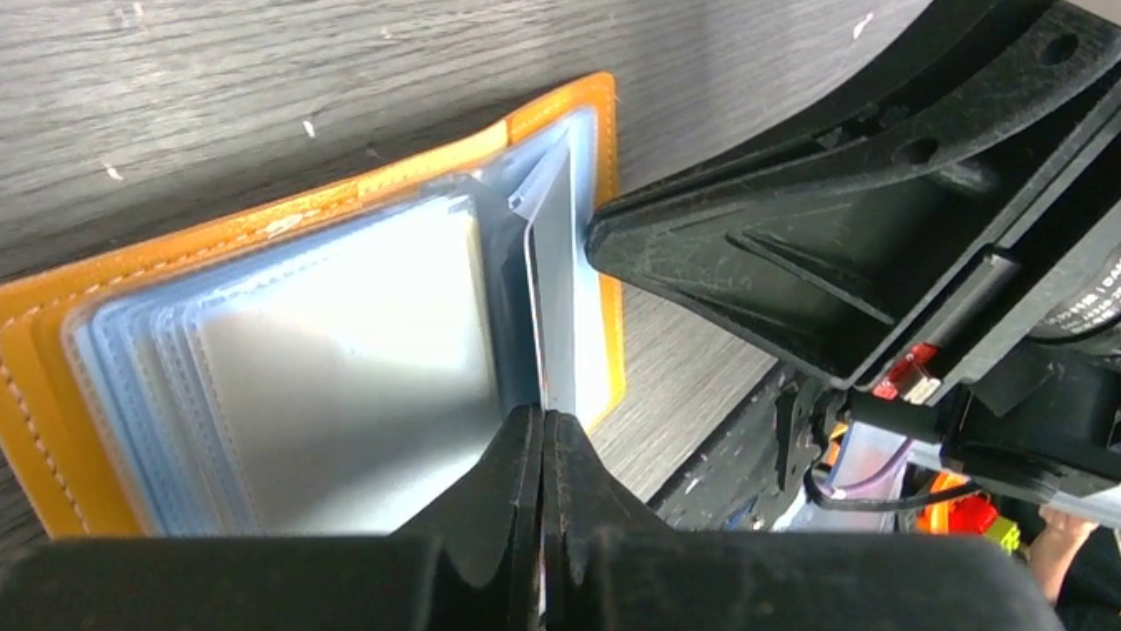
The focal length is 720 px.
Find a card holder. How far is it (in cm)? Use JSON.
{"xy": [255, 377], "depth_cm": 11.3}
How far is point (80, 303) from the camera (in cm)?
10.0
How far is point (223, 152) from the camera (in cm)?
12.0
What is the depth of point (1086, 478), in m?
0.349
